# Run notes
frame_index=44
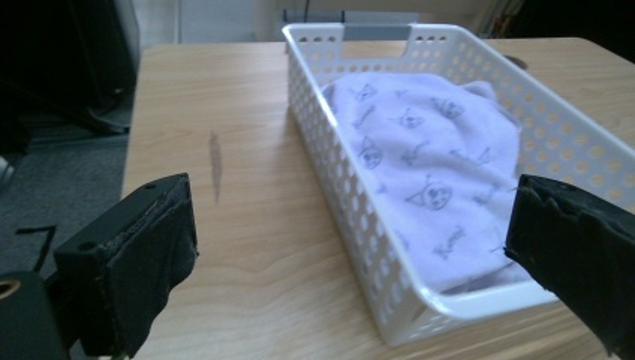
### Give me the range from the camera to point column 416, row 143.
roughly 24.4 centimeters

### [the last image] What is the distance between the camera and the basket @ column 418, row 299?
roughly 14.0 centimeters

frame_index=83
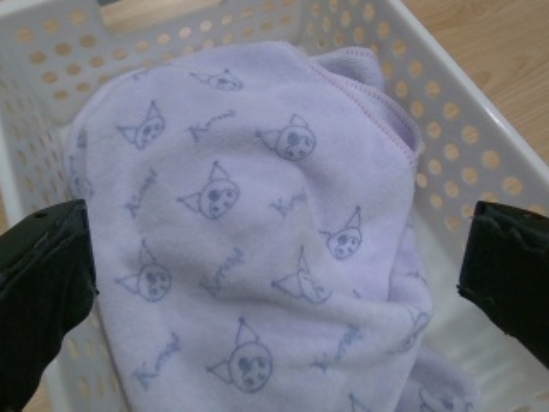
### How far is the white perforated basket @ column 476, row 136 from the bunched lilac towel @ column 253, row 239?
roughly 11.9 centimeters

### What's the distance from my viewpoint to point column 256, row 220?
roughly 16.7 centimeters

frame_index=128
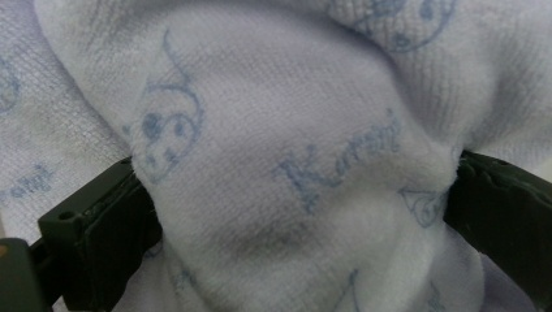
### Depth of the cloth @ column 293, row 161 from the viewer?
roughly 5.9 centimeters

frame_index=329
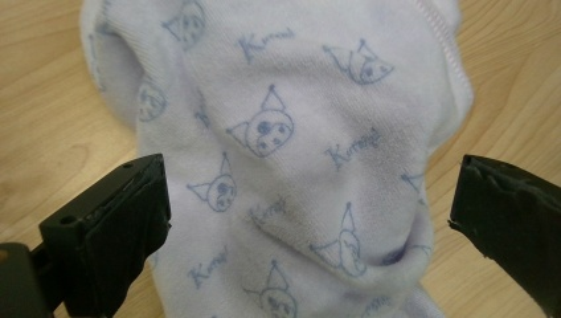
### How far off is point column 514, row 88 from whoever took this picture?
roughly 20.9 centimeters

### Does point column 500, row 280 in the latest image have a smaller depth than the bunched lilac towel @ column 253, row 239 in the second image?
no

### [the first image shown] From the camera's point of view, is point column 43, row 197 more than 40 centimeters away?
yes

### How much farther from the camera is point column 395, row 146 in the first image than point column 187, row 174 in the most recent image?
11.1 centimeters

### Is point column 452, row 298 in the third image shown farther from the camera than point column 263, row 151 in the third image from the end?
no

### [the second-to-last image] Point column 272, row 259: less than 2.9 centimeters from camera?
no

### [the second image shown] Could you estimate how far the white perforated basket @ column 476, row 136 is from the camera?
roughly 18.8 centimeters

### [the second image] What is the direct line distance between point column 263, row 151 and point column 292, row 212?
roughly 3.5 centimeters

